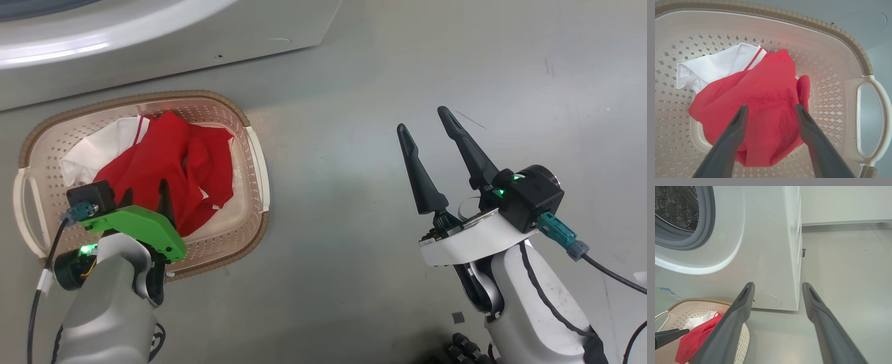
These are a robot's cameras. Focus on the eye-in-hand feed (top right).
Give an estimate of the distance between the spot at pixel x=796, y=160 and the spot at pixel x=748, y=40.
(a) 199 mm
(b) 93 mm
a
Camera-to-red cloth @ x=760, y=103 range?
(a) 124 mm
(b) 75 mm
a
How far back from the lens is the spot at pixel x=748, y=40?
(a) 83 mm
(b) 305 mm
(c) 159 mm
c
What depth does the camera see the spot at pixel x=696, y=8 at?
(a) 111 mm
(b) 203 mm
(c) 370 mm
a
